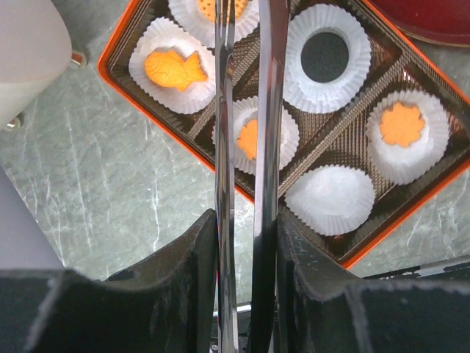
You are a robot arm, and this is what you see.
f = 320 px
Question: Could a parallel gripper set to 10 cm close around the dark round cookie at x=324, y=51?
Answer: yes

